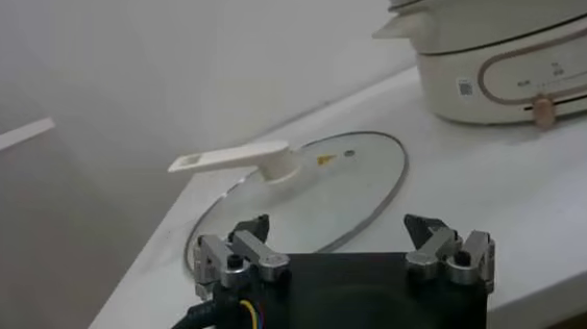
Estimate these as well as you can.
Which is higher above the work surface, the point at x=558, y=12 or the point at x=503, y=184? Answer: Of the point at x=558, y=12 and the point at x=503, y=184, the point at x=558, y=12 is higher.
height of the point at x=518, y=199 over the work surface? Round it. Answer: Measured up from the work surface, the point at x=518, y=199 is at 0 centimeters.
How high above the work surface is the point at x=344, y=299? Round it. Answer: The point at x=344, y=299 is 9 centimeters above the work surface.
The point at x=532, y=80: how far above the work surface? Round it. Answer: Measured up from the work surface, the point at x=532, y=80 is at 5 centimeters.
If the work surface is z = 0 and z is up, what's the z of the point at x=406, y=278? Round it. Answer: Measured up from the work surface, the point at x=406, y=278 is at 8 centimeters.
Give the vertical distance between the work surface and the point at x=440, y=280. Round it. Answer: The point at x=440, y=280 is 7 centimeters above the work surface.
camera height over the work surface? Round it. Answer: The camera is 18 centimeters above the work surface.
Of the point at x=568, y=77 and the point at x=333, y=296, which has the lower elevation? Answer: Of the point at x=568, y=77 and the point at x=333, y=296, the point at x=568, y=77 is lower.
